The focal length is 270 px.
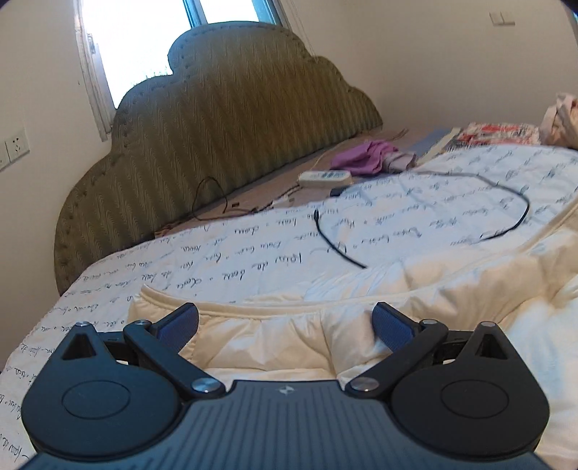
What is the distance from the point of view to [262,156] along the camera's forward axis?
114.5 centimetres

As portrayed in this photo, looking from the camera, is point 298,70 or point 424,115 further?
point 424,115

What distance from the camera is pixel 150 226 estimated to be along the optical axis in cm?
85.3

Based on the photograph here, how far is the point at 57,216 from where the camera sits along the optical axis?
2.137 feet

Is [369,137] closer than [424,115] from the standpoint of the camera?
Yes

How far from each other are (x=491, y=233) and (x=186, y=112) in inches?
39.09

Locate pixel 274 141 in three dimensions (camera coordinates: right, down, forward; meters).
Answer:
(-0.052, -0.441, 1.178)

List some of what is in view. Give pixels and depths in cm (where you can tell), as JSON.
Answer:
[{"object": "scalloped green ribbed headboard", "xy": [217, 145], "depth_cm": 99.4}, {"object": "white remote", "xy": [325, 178], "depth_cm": 78.7}, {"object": "white sheet", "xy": [224, 253], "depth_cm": 44.6}, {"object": "cream quilted garment", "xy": [275, 340]}, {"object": "purple cloth", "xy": [361, 157], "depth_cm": 81.4}, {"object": "thin black cable", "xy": [528, 206]}]

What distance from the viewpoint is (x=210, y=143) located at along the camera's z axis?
973mm

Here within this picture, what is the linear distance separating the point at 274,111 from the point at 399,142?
0.60 m

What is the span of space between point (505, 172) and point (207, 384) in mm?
549

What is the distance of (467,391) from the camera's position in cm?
4.9

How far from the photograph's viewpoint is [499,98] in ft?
3.77

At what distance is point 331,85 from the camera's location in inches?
55.35

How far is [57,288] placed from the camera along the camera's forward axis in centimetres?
64.6

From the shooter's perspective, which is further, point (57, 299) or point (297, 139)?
point (297, 139)

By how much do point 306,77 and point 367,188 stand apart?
1071 mm

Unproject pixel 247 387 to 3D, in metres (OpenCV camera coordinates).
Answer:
(-0.010, 0.037, 0.060)
